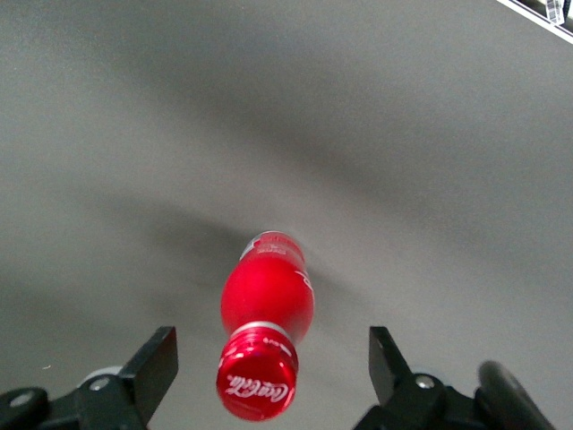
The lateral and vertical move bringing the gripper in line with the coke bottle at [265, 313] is 0.00 meters left and 0.01 meters up.
